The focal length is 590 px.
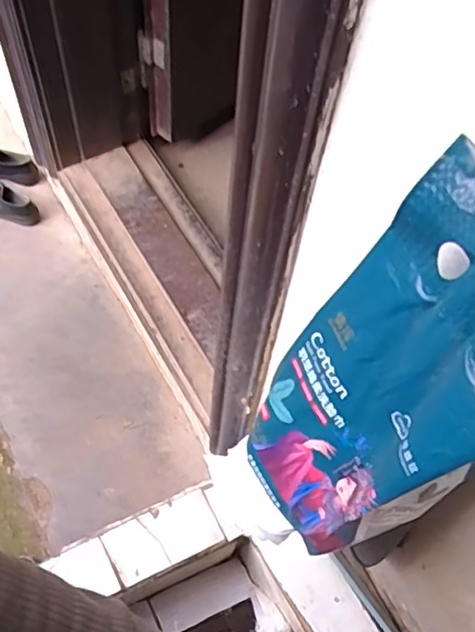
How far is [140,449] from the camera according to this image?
4.326ft

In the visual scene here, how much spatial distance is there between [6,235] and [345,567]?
4.298 ft

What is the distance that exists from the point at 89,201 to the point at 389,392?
1357mm

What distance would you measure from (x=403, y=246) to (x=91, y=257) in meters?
1.278

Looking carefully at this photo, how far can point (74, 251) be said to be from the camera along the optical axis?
158.7 centimetres

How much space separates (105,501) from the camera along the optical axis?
49.25 inches

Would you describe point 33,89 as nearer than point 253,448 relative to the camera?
No

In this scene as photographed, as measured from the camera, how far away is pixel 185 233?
1507 millimetres

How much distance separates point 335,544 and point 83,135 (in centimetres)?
136.0

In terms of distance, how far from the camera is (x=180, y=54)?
147.1 cm

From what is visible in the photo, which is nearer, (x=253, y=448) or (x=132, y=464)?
(x=253, y=448)

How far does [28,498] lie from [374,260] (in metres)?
1.144

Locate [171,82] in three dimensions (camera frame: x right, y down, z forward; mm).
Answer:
(-175, -563, 1537)

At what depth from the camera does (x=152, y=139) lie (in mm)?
1692

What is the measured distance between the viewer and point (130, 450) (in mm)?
1314

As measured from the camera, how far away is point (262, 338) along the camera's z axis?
2.338ft

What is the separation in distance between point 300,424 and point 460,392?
13.8cm

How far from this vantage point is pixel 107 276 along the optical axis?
1508 mm

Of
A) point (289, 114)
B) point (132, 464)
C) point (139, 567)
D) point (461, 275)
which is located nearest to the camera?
point (461, 275)

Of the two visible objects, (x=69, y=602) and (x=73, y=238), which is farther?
(x=73, y=238)

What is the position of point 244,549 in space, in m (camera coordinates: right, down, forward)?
(0.009, 0.334, 0.803)

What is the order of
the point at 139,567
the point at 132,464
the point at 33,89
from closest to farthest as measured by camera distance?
the point at 139,567 < the point at 132,464 < the point at 33,89

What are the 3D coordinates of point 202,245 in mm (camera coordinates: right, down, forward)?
(-94, -167, 1491)
